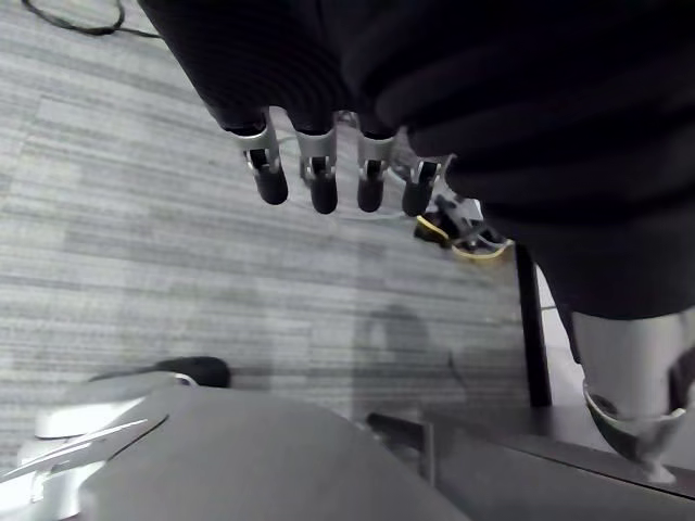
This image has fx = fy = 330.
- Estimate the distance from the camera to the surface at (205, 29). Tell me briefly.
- 6.3 cm.
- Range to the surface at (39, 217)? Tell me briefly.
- Approximately 50.0 cm.
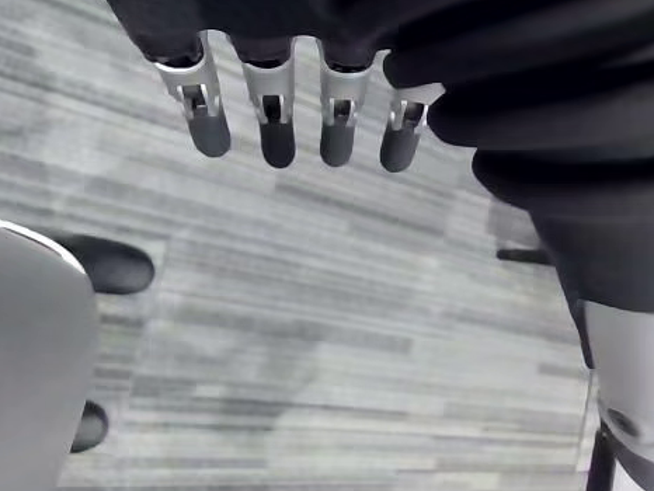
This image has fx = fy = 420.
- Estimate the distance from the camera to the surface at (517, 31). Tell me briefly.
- 5.3 cm.
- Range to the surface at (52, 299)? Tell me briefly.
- Approximately 19.2 cm.
